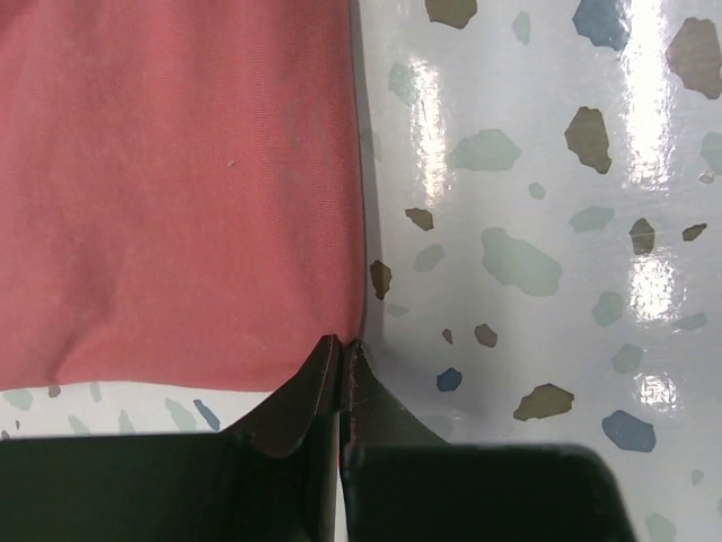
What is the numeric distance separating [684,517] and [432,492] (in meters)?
0.15

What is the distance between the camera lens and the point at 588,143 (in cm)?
12.5

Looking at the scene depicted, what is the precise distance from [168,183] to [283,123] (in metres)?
0.05

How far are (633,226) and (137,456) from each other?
134 mm

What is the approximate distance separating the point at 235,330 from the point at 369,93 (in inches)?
3.82

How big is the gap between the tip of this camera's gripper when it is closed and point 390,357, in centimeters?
1.9

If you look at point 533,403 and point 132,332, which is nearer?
point 533,403

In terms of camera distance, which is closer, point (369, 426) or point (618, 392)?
point (369, 426)

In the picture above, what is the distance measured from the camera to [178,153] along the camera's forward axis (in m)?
0.16

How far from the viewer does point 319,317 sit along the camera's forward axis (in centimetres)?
15.1

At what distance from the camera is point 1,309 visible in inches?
7.65

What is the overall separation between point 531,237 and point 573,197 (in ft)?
0.05

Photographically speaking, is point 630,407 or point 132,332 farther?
point 132,332

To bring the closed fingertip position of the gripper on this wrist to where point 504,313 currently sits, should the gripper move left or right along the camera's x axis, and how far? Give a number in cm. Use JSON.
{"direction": "right", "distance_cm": 5.2}

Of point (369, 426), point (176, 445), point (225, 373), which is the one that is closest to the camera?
point (176, 445)

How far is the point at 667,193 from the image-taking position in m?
0.12

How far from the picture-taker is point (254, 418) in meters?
0.08

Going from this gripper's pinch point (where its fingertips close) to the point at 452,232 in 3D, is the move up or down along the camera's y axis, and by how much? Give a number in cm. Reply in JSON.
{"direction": "up", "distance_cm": 3.8}

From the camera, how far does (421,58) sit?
135 mm

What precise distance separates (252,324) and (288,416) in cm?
8.4

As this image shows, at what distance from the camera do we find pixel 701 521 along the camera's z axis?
133 millimetres

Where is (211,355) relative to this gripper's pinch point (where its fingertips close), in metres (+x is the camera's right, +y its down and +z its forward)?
(-0.053, 0.007, 0.024)

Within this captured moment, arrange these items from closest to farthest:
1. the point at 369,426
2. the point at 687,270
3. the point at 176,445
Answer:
the point at 176,445, the point at 369,426, the point at 687,270

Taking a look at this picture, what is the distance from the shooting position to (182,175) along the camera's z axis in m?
0.16

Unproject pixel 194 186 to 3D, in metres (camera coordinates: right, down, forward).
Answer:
(-0.063, -0.032, 0.158)

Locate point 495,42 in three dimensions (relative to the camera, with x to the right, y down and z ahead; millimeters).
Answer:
(37, -68, 128)

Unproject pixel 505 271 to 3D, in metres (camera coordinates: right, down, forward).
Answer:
(0.043, -0.001, 0.138)
